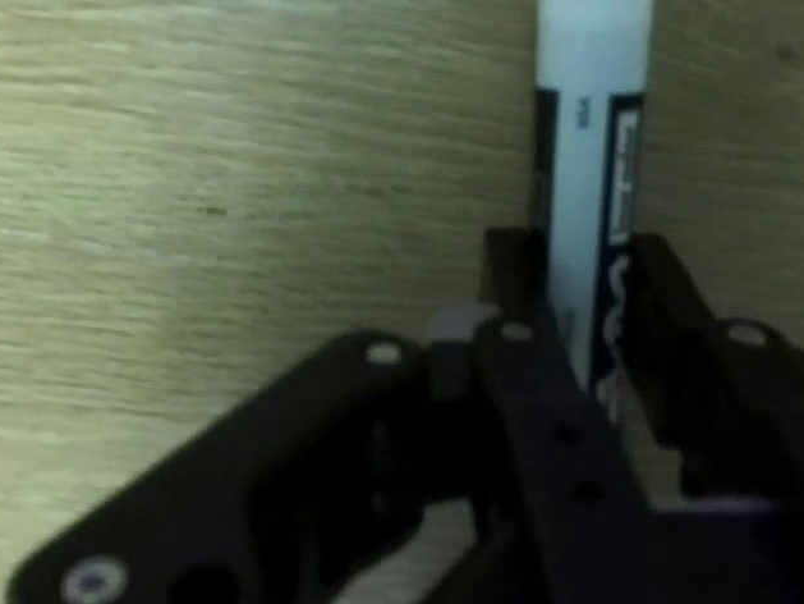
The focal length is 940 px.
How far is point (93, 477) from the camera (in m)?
0.184
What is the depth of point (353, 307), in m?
0.174
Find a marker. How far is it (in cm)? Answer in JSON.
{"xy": [593, 21], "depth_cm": 14.3}
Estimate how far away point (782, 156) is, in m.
0.165
